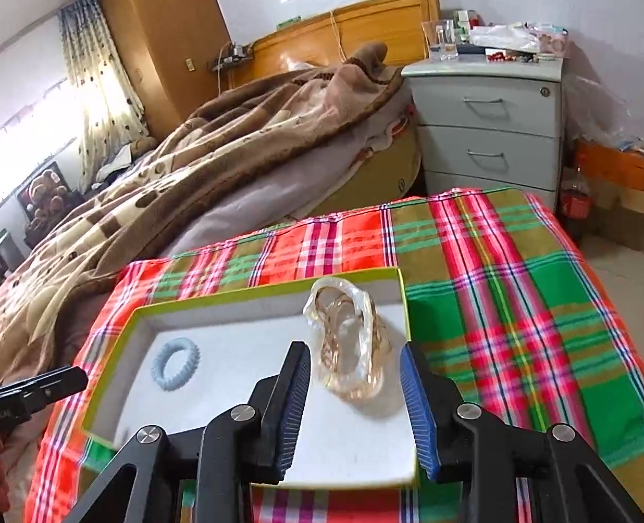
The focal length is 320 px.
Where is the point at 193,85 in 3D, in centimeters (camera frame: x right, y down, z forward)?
(-82.4, -109.4, 167.5)

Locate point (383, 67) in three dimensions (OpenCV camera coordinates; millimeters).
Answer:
(169, -577, 812)

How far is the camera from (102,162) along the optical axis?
197.4 cm

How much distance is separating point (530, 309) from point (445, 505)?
14.6 cm

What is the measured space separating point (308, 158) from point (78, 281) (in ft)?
1.68

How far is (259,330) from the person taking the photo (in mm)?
265

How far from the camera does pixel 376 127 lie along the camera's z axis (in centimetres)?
73.6

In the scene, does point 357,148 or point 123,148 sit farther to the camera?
point 123,148

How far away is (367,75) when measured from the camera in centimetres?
77.1

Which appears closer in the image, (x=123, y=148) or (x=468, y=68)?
(x=468, y=68)

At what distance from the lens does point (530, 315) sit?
0.19 m

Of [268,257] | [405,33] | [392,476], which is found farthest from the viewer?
[405,33]

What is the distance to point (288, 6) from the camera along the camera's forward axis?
129.9 cm

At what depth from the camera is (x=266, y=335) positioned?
0.846ft

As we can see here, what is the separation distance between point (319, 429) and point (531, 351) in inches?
5.76

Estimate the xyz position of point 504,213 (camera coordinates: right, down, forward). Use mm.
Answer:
(179, -49, 278)

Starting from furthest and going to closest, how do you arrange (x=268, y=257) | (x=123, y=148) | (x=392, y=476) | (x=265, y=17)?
(x=123, y=148) > (x=265, y=17) > (x=268, y=257) > (x=392, y=476)

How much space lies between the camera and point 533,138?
58.2 cm

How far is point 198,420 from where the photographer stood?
0.21m

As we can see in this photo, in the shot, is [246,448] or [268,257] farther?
[268,257]

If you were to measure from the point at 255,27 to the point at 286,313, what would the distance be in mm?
1954

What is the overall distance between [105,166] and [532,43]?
260.0 centimetres

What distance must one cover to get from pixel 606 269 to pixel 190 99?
221.3 cm
